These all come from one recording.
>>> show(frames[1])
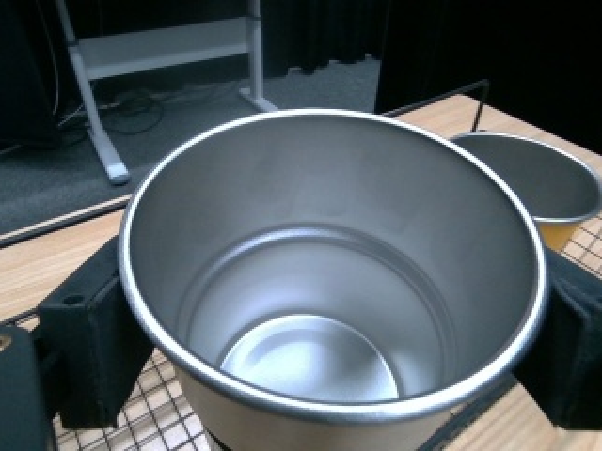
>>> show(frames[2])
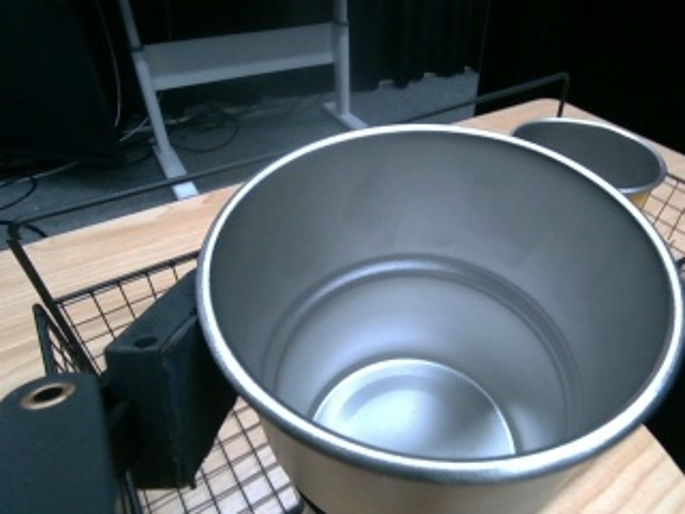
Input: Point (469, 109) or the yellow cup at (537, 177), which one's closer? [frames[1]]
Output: The yellow cup at (537, 177).
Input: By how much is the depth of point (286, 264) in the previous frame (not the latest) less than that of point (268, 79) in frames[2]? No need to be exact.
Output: 198 centimetres.
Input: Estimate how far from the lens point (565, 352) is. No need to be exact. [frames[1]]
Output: 7 centimetres.
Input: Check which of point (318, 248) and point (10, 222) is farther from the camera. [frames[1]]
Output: Point (10, 222).
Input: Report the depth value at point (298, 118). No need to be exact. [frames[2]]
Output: 198 centimetres.
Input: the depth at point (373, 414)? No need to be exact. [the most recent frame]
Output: 12 centimetres.
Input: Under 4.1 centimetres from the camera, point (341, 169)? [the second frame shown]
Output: No.
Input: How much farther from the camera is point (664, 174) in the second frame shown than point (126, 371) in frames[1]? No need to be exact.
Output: 16 centimetres.
